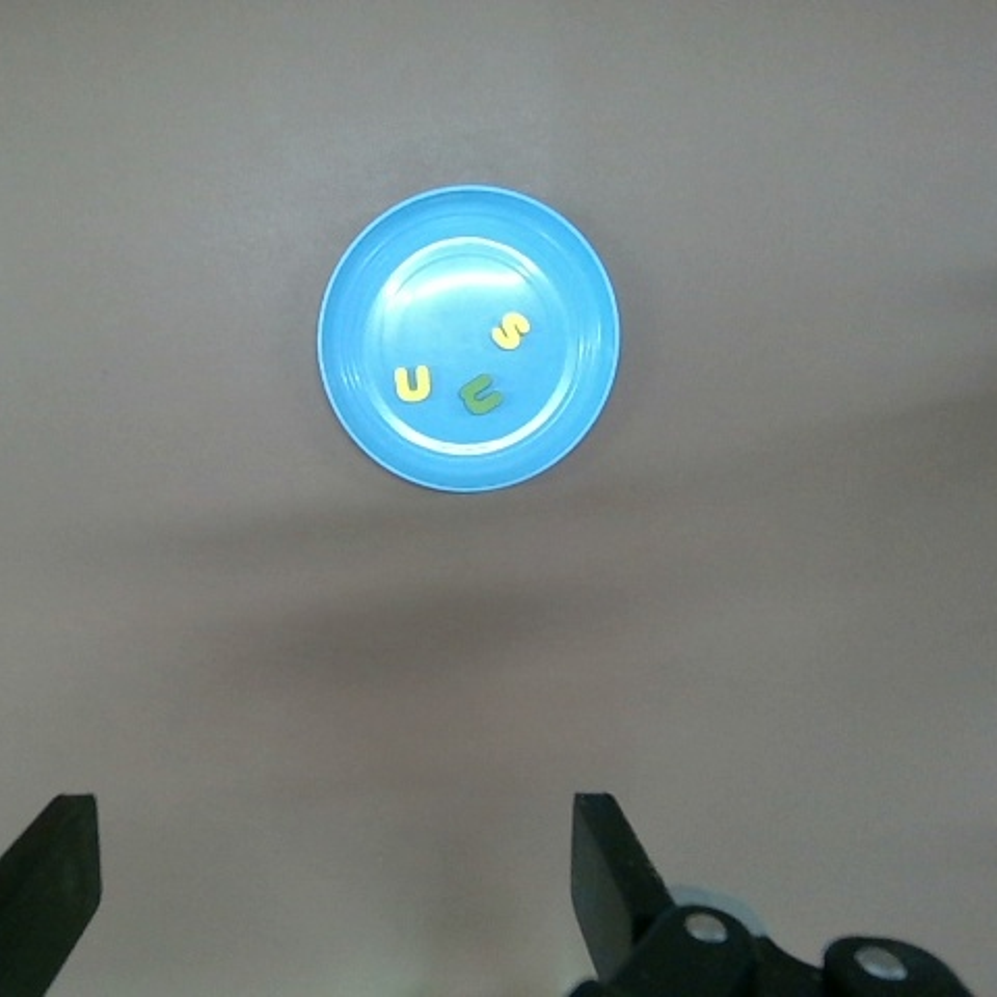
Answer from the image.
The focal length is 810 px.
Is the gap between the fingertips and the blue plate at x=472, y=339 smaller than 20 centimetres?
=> No
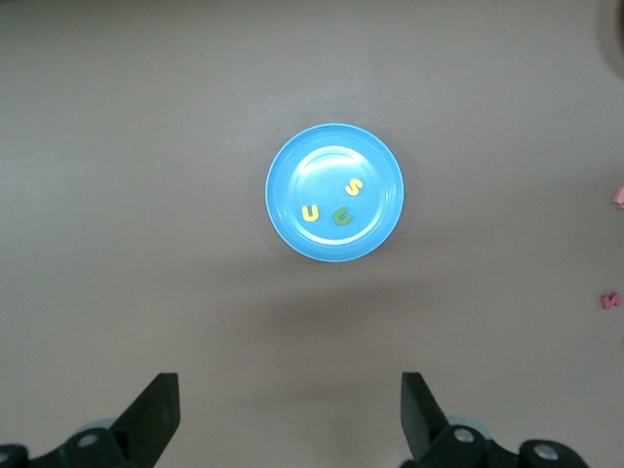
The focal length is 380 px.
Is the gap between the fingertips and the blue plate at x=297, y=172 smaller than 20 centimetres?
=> No
